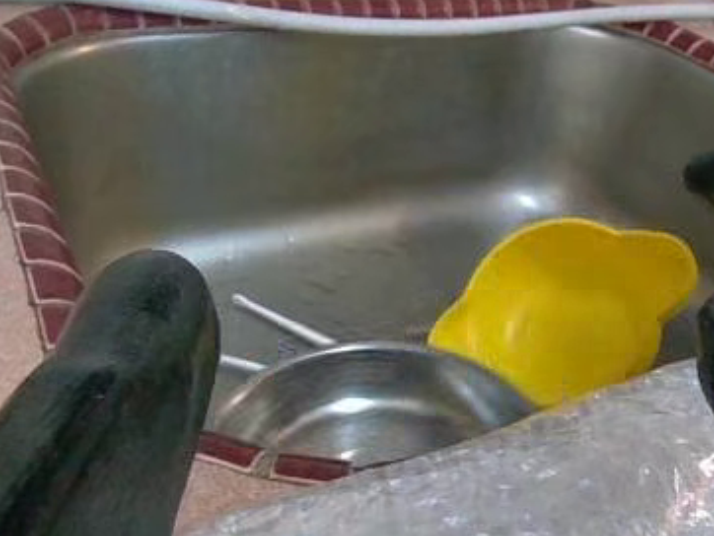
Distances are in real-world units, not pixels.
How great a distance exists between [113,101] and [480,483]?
1.107 feet

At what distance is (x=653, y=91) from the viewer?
516 millimetres

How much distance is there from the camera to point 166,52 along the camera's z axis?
0.422 meters

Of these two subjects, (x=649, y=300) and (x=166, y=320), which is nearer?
(x=166, y=320)

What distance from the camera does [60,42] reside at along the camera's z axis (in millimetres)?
388

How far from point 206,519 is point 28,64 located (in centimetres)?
27.6

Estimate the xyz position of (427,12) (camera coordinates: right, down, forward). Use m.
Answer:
(0.044, -0.157, 0.492)

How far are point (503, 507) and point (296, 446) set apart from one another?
24.2 cm

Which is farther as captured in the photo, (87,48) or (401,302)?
(401,302)

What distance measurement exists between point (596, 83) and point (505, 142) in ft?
0.237

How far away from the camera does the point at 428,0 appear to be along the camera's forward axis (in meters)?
0.497

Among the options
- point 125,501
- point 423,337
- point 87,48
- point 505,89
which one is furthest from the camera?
point 505,89

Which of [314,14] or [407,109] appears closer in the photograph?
[314,14]

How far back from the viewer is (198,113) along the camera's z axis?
0.444 m

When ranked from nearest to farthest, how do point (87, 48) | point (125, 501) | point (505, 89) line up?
point (125, 501) < point (87, 48) < point (505, 89)

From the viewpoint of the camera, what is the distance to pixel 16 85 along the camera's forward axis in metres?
0.351

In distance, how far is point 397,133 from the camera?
509 millimetres

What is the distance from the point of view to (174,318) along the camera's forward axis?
9.1 cm

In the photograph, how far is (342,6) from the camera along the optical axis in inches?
18.49

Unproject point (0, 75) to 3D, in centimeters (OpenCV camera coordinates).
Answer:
(-14.4, -7.8, 33.6)

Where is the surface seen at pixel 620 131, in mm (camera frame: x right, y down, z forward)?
(182, -94, 538)

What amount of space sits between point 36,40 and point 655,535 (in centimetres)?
35.3

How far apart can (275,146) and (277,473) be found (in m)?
0.326
